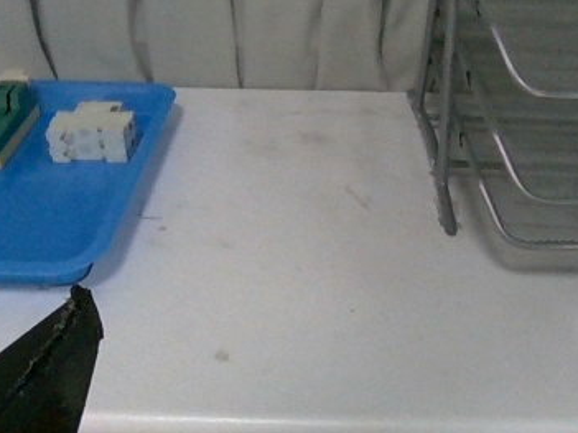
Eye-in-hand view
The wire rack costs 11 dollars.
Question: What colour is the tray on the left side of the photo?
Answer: The tray is blue.

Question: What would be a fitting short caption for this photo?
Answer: Tabletop with a tray and wire rack

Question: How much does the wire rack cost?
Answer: The wire rack costs 11 dollars.

Question: What distance is the spot at x=195, y=274 from the camera at (metres)? No need to be exact.
Answer: 0.50

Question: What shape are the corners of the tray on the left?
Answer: Rounded

Question: Tell which is farther away: the white desk seen at x=295, y=257 or the spot at x=242, y=37.
Answer: spot at x=242, y=37

Question: dist the spot at x=308, y=30 to the white desk seen at x=295, y=257 (metres)? No need to be exact.
Answer: 0.31

